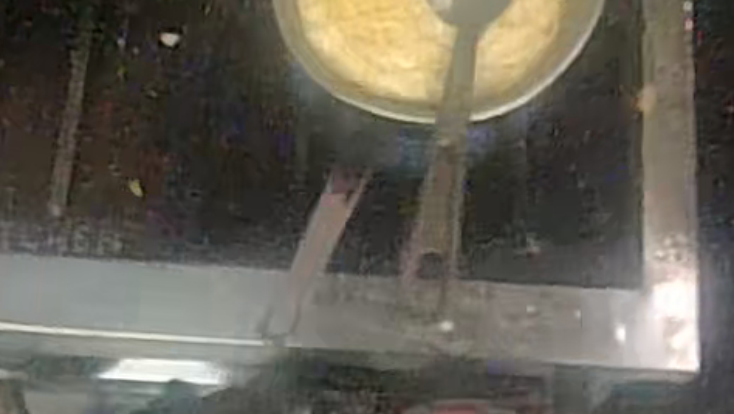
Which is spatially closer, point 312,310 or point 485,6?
point 312,310

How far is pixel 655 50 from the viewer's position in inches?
27.51

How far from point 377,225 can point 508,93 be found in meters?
0.123

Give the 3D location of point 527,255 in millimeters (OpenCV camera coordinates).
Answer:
(103, 31, 670)

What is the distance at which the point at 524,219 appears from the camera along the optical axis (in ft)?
2.219

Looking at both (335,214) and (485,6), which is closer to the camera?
(335,214)

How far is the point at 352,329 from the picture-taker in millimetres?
623

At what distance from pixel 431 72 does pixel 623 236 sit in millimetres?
165

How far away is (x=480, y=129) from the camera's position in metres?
0.683

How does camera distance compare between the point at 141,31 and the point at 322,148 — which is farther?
the point at 141,31

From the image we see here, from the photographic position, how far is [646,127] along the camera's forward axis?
2.239 ft

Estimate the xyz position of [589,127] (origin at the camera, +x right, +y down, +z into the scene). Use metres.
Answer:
(0.146, -0.052, 0.685)

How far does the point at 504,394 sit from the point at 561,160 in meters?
0.164

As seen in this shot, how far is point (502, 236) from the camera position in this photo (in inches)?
26.49

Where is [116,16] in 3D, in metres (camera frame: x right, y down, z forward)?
(-0.173, -0.132, 0.745)

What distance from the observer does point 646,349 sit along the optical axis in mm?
652

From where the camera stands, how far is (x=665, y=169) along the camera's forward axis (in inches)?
26.52

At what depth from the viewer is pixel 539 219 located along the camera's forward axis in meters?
0.677

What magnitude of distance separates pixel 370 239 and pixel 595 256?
0.149 meters

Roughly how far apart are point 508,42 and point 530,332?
0.188 metres

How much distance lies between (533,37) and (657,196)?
0.130 m
